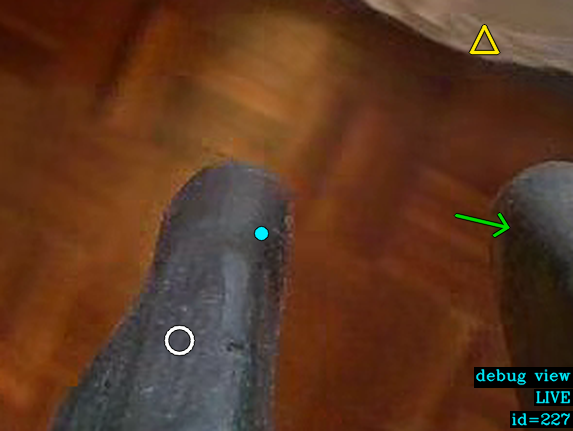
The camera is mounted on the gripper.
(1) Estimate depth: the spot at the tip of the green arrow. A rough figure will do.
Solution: 0.10 m.
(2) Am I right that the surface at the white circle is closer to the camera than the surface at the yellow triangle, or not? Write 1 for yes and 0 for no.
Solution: 1
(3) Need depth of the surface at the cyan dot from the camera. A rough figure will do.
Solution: 0.08 m.
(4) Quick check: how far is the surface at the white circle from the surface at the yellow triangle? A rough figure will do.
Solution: 0.34 m.
